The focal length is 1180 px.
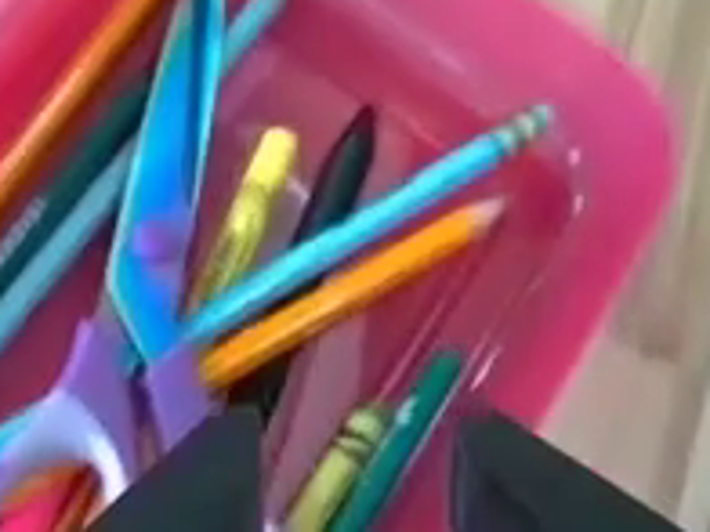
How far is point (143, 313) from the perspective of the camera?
0.237 metres

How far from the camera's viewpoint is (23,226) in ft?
0.835

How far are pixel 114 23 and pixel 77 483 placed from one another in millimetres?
109

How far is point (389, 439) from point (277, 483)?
0.088ft

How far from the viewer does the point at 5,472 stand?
22.3 centimetres

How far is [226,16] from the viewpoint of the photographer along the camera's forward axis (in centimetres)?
28.2

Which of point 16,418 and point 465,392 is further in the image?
point 465,392

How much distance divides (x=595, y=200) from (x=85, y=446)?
133mm

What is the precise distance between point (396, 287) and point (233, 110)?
5.7cm

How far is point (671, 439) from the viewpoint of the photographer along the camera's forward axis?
0.289m

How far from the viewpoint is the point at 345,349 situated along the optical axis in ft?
0.889

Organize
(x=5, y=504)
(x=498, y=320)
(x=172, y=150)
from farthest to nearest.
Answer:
(x=498, y=320) → (x=172, y=150) → (x=5, y=504)

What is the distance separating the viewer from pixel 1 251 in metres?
0.252

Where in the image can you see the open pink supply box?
(614, 182)

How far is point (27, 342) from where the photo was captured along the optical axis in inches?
9.95

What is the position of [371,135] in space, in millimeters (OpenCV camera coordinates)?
(3, -31, 282)

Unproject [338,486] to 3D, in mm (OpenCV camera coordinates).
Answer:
(-4, 48, 258)

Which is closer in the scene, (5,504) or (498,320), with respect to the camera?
(5,504)
